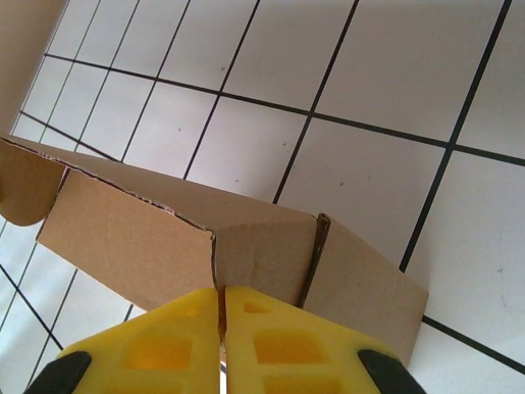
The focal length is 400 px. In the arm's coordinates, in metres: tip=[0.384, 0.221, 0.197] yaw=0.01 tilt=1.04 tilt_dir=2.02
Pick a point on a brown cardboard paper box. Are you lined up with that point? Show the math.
Brown cardboard paper box: pixel (327, 277)
Where the gripper would land if lowered vertically: (374, 324)
Gap right in the image: about 0.008 m, after correcting for the viewing angle (in raw pixels, the point is left of the landing spot)
Gap up in the image: about 0.012 m
Image right, in the arm's axes = (cos(yaw), sin(yaw)) = (cos(0.01), sin(0.01)) = (1.000, 0.010)
Image up, in the arm's axes = (-sin(yaw), cos(yaw)) = (-0.010, 1.000)
Move = gap right * image right + gap up * image up = 0.008 * (1.000, 0.010) + 0.012 * (-0.010, 1.000) = (0.008, 0.012) m
New position = tip + move = (0.384, 0.221) + (0.008, 0.012) = (0.392, 0.233) m
Distance to move = sqrt(0.008^2 + 0.012^2) = 0.014 m
Lined up (within 0.02 m)? 0.014 < 0.02, so yes
